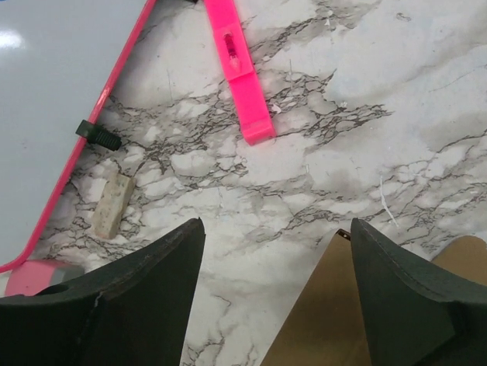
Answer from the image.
If you push the small beige block near (x=119, y=187) toward the centre of the photo, on which side of it are you, right or left?
[a] right
[b] left
[b] left

If the camera had to face away from the small beige block near (x=119, y=187), which way would it rotate, right or left?
[a] right
[b] left
[a] right

